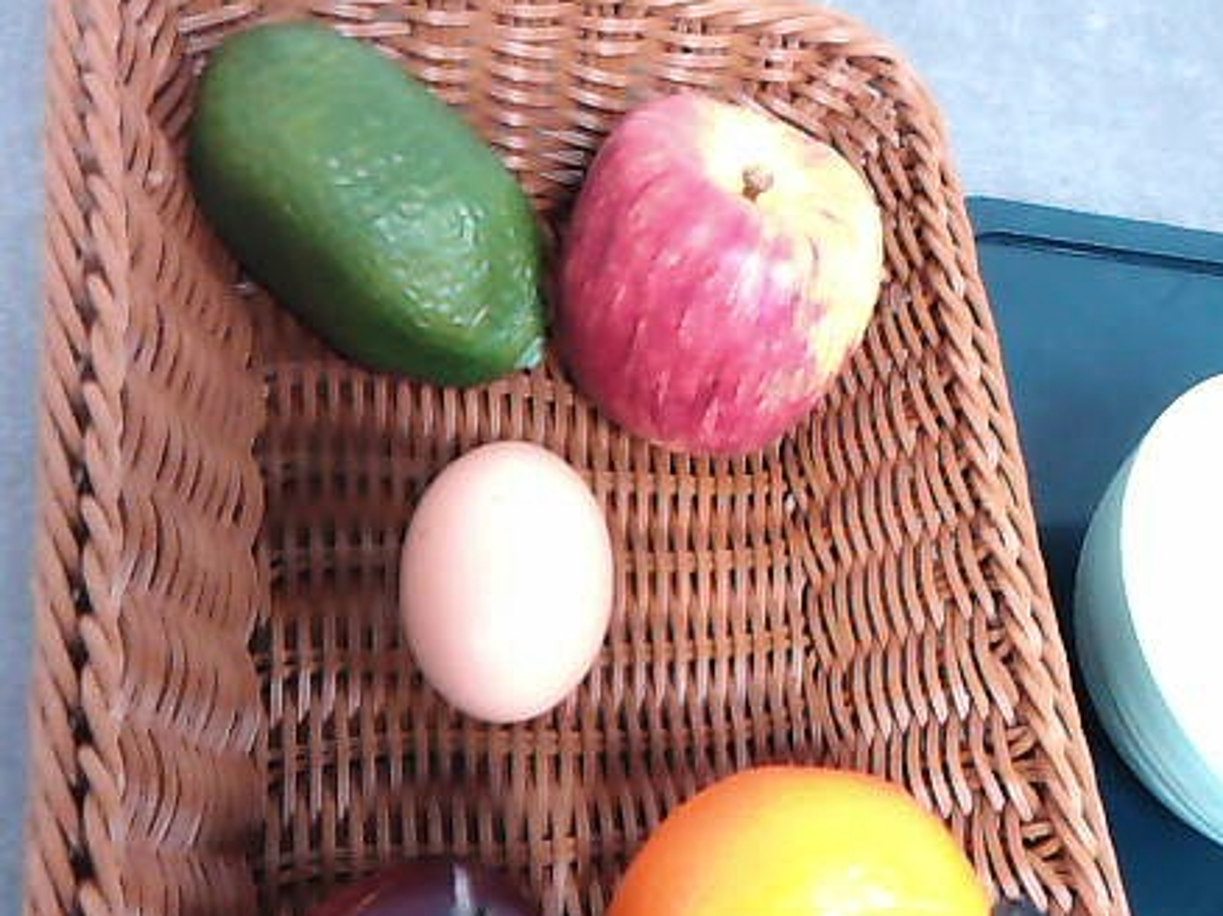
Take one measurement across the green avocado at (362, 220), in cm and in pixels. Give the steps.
True span ≈ 5.4 cm
Edge pixels: (282, 301), (462, 121)
Span in pixels = √((462 - 282)² + (301 - 121)²) = 255 px
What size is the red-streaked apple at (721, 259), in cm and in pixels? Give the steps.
True span ≈ 7.6 cm
Edge pixels: (635, 431), (788, 127)
Span in pixels = √((788 - 635)² + (431 - 127)²) = 340 px
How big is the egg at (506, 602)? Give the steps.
True span ≈ 5.8 cm
Edge pixels: (506, 442), (506, 721)
Span in pixels = 721 - 442 = 279 px
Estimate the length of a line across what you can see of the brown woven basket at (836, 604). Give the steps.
True span ≈ 20.4 cm
Edge pixels: (37, 585), (1002, 386)
Span in pixels = √((1002 - 37)² + (585 - 386)²) = 985 px
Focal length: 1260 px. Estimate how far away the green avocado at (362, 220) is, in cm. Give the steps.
Distance = focal length × true span / span in pixels = 1260 × 5.4 / 255 = 26.7 cm
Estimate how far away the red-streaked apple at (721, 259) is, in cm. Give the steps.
Distance = focal length × true span / span in pixels = 1260 × 7.6 / 340 = 28.2 cm
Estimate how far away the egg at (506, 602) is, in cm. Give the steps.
Distance = focal length × true span / span in pixels = 1260 × 5.8 / 279 = 26.2 cm
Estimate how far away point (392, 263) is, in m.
0.257
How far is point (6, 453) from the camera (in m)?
0.271
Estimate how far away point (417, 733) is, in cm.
27.3
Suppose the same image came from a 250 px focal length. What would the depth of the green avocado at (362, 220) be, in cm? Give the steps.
Distance = focal length × true span / span in pixels = 250 × 5.4 / 255 = 5.3 cm
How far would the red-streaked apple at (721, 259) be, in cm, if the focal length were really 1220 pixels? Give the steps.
Distance = focal length × true span / span in pixels = 1220 × 7.6 / 340 = 27.3 cm
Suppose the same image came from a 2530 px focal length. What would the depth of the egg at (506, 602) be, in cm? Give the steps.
Distance = focal length × true span / span in pixels = 2530 × 5.8 / 279 = 52.6 cm
